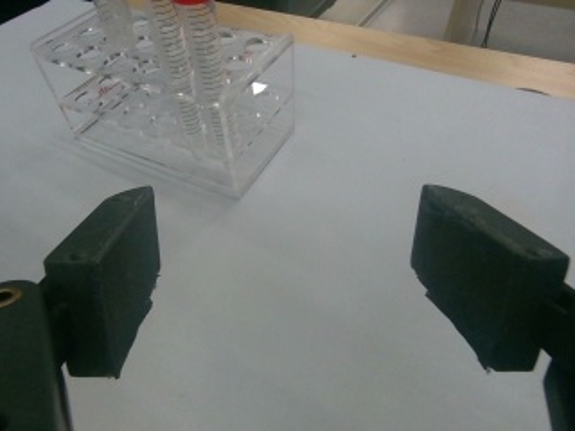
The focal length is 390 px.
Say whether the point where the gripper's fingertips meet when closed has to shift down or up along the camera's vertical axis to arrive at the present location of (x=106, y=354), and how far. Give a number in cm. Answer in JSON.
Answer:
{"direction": "down", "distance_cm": 2.0}

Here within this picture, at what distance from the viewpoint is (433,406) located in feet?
0.563

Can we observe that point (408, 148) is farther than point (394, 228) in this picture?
Yes

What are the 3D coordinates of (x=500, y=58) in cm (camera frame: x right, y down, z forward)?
(20.7, -15.4, 39.6)

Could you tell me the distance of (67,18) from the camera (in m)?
0.441

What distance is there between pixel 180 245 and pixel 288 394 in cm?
10.4

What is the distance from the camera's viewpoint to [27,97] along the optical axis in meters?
0.333

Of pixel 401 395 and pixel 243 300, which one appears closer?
pixel 401 395

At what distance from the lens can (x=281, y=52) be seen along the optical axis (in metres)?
0.236

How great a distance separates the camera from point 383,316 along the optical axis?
19.8 centimetres

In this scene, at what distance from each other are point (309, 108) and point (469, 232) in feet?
0.811

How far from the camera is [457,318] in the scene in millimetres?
89

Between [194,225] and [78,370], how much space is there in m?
0.168

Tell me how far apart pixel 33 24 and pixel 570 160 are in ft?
1.796

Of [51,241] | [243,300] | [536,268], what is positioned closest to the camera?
[536,268]

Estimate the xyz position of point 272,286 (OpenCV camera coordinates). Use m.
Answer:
(-0.009, 0.038, 0.210)

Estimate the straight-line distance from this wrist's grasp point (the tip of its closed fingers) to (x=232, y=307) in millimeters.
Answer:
102

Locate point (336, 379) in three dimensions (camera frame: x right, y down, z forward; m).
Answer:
(0.022, 0.074, 0.179)

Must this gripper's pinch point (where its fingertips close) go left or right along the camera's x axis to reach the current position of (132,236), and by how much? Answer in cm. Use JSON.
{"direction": "left", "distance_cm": 3.4}

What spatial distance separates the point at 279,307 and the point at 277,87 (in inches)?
6.00

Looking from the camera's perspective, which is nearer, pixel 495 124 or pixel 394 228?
pixel 394 228

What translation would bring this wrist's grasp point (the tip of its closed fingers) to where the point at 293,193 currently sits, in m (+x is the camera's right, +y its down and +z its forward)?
(0.003, -0.021, 0.142)

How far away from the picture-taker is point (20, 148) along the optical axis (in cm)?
28.7

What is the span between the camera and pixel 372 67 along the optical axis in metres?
0.350

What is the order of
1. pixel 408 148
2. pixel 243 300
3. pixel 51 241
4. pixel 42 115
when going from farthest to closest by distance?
pixel 42 115 > pixel 408 148 > pixel 51 241 > pixel 243 300

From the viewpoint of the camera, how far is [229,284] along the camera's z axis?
0.690 ft

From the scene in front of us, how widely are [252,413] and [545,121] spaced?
28.6cm
